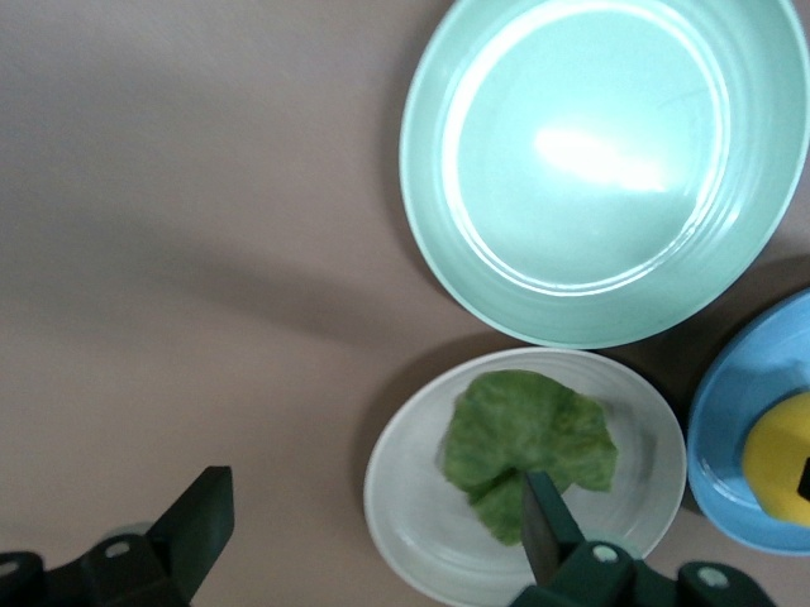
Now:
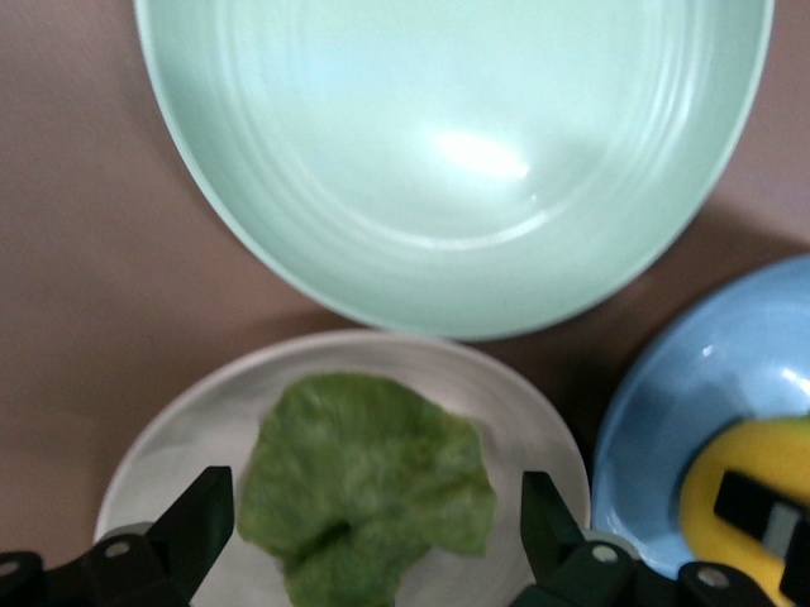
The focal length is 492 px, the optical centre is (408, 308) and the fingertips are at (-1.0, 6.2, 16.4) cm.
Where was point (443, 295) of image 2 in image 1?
[577, 320]
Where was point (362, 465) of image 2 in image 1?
[526, 431]
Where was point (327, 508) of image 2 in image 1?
[504, 459]
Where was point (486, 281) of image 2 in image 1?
[606, 310]
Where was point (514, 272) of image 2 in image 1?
[625, 303]
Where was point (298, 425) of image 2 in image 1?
[482, 406]
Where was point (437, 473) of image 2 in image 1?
[575, 435]
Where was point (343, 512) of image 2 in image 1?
[515, 461]
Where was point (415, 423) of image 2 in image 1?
[558, 403]
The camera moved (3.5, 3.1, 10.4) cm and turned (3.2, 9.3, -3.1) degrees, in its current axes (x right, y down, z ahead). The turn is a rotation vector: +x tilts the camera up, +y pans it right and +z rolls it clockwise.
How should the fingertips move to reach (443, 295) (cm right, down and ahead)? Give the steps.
Match in image 1: (577, 320)
Lens distortion: small
Corrected for the turn = (577, 320) rotated by (-3.2, -9.3, 3.1) degrees = (491, 353)
Disparity in y = 353 - 295 = 58 px
Pixels from centre = 353 - 308 = 45 px
Depth = (focal length * move down - pixels from centre * move ahead) / disparity = (492 * 3.1 - 45 * 10.4) / 58 = (1525.2 - 468) / 58 = 1057.2 / 58 = 18.2 cm
Right of the camera = (x - centre x) * depth / focal length = (443 - 408) * 18.2 / 492 = 1.3 cm
Down from the camera = (y - centre y) * depth / focal length = (295 - 308) * 18.2 / 492 = -0.5 cm
From the fingertips = (right, down, depth) - fingertips = (1.3, -0.5, 18.2) - (-1.0, 6.2, 16.4) = (2.3, -6.7, 1.8) cm
Between the fingers? no
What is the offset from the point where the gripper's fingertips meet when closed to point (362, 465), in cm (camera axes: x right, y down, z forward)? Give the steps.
Match in image 1: (526, 431)
Lens distortion: small
Corrected for the turn = (526, 431) rotated by (-3.2, -9.3, 3.1) degrees = (438, 461)
Disparity in x = 438 - 362 = 76 px
Pixels from centre = 438 - 408 = 30 px
Depth = (focal length * move right - pixels from centre * move ahead) / disparity = (492 * 3.5 - 30 * 10.4) / 76 = (1722 - 312) / 76 = 1410 / 76 = 18.6 cm
Right of the camera = (x - centre x) * depth / focal length = (362 - 408) * 18.6 / 492 = -1.7 cm
Down from the camera = (y - centre y) * depth / focal length = (465 - 308) * 18.6 / 492 = 5.9 cm
From the fingertips = (right, down, depth) - fingertips = (-1.7, 5.9, 18.6) - (-1.0, 6.2, 16.4) = (-0.7, -0.3, 2.2) cm
Between the fingers? no
